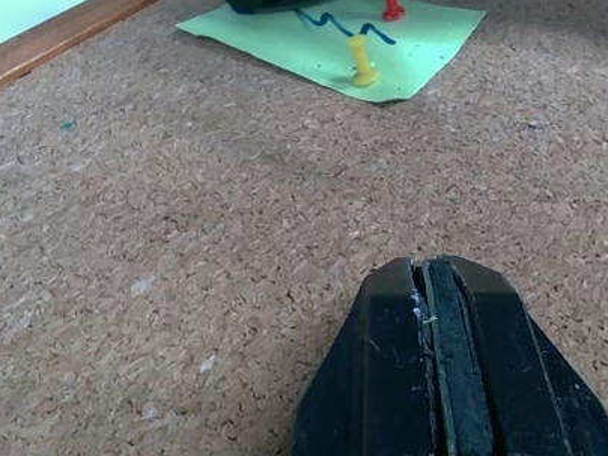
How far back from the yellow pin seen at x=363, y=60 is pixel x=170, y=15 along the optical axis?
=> 1.7 in.
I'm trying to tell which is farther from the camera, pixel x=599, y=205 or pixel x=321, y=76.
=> Pixel x=321, y=76.
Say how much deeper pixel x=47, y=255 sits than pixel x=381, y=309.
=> 1.9 in.
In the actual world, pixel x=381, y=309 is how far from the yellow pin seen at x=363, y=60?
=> 3.8 in.
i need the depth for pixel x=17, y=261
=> 5.1 in.
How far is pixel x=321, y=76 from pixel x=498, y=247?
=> 3.0 in.
